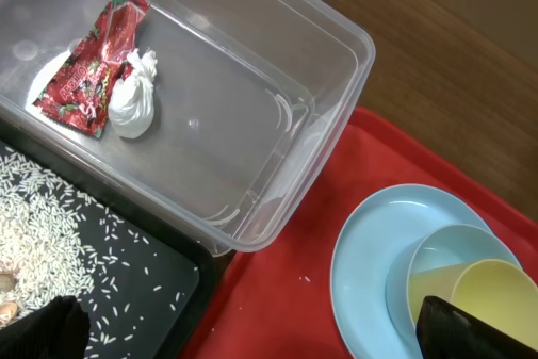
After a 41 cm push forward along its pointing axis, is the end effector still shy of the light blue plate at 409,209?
no
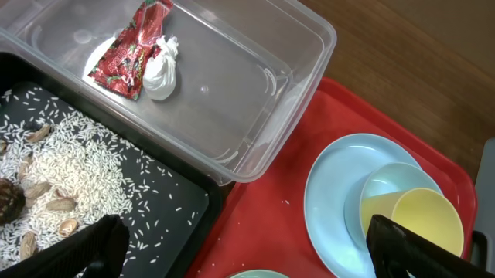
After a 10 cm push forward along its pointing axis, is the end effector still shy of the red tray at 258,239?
yes
